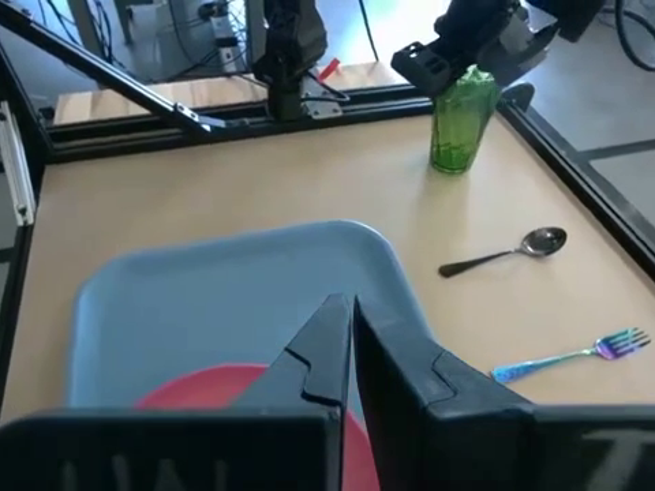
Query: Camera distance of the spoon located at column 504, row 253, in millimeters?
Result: 560 mm
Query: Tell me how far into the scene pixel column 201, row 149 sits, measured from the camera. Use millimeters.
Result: 667 mm
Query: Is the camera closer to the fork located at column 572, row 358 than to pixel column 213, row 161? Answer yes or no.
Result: Yes
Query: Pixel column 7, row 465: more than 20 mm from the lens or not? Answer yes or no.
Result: Yes
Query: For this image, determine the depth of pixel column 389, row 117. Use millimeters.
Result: 745 mm
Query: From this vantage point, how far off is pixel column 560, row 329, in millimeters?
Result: 494 mm
